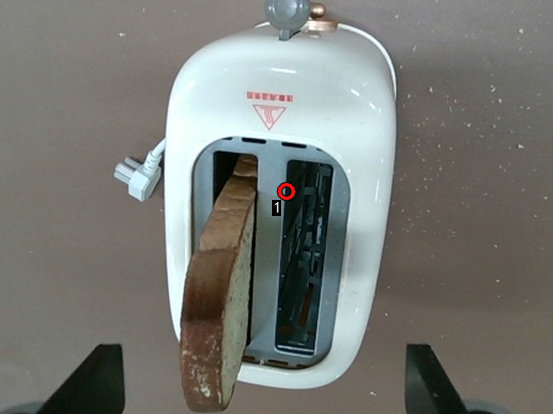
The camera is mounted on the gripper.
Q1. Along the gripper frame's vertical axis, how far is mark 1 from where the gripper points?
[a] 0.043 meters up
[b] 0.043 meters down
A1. a

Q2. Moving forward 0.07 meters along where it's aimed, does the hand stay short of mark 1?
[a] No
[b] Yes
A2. b

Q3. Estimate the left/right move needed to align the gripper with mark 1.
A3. 0.005 meters right

